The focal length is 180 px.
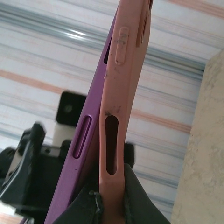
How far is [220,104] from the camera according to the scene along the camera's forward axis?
0.54 meters

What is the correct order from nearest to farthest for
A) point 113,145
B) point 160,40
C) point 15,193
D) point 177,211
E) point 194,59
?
point 113,145
point 15,193
point 177,211
point 160,40
point 194,59

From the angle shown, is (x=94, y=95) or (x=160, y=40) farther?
(x=160, y=40)

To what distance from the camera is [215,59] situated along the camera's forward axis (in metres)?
0.65

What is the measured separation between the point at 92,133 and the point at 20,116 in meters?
0.74

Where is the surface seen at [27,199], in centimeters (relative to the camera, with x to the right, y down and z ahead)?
(-7.7, 7.9, 16.7)

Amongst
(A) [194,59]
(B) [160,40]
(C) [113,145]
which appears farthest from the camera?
(A) [194,59]

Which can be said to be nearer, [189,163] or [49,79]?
[189,163]

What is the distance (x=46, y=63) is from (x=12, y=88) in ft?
0.56

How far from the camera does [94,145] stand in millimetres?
85

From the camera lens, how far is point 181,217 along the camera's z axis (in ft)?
1.87

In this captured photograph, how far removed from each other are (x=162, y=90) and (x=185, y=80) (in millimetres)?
112

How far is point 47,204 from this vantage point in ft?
0.54

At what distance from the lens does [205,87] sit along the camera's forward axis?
66.7cm

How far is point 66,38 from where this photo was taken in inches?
30.80

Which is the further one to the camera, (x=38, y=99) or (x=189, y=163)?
(x=38, y=99)

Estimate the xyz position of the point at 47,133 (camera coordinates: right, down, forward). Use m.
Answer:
(-0.256, 0.088, 0.727)

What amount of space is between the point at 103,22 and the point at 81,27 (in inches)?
4.57

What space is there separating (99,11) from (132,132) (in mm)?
462

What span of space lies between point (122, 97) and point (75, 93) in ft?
0.49

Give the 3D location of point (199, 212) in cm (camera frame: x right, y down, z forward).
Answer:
(23.3, 26.8, 48.8)

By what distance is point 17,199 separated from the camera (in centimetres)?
16.4

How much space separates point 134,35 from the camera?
7.9 centimetres
